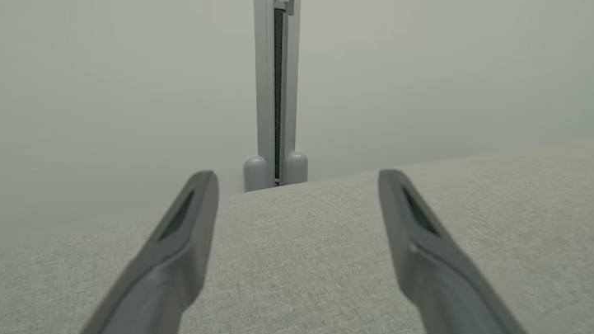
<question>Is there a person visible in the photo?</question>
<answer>No, nobody is visible.</answer>
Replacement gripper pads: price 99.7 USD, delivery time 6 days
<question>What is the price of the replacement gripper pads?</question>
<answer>The replacement gripper pads cost 99.7 USD.</answer>
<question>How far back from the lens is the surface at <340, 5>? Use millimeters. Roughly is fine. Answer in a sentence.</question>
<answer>Measured from the camera, the surface at <340, 5> is 626 millimetres away.</answer>
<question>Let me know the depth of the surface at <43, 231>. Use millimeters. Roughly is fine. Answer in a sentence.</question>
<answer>From where the picture was taken, the surface at <43, 231> is about 320 millimetres away.</answer>
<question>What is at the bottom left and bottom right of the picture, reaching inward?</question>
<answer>Two grey gripper fingers</answer>
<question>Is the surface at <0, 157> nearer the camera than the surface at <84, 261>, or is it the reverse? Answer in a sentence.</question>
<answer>The nearer to the camera, of the surface at <0, 157> and the surface at <84, 261>, is the surface at <84, 261>.</answer>
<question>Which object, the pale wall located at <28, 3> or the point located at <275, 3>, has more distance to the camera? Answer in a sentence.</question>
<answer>For the pale wall located at <28, 3> versus the point located at <275, 3>, the deeper object is the point located at <275, 3>.</answer>
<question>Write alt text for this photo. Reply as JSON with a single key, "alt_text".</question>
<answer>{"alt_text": "Two grey gripper fingers above a speckled, fabric-like surface, with a grey upright fixture against a pale background."}</answer>
